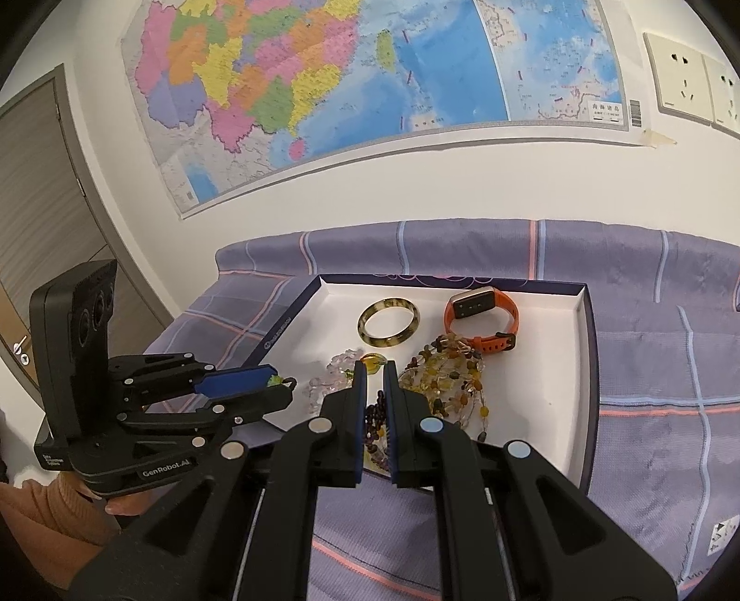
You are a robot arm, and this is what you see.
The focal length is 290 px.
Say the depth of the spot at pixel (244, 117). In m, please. 0.349 m
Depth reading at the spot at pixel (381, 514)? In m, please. 0.148 m
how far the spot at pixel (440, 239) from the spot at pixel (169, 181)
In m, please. 0.698 m
